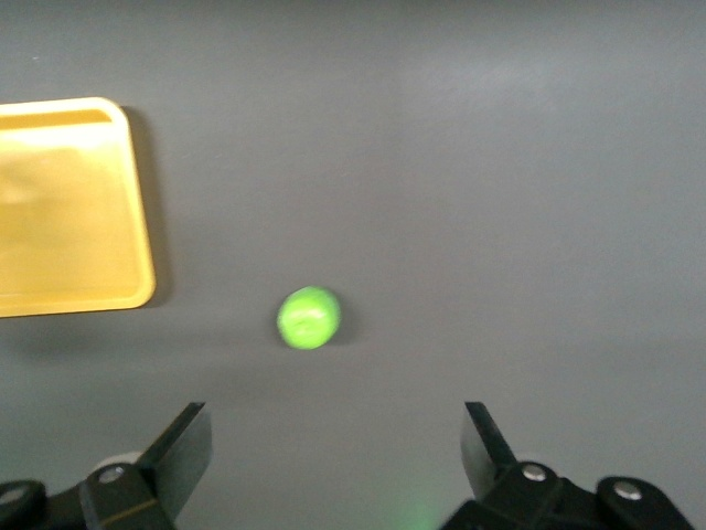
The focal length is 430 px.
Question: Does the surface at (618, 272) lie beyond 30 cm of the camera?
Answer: yes

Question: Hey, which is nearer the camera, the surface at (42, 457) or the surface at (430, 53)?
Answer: surface at (430, 53)

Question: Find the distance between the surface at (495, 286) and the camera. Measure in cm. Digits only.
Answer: 57.7

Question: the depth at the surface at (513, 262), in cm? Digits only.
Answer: 57.0

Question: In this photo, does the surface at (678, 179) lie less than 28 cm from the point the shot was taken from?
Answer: no

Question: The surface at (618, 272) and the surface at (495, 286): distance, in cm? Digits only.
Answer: 16.6

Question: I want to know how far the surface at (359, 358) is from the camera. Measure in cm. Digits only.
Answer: 59.9

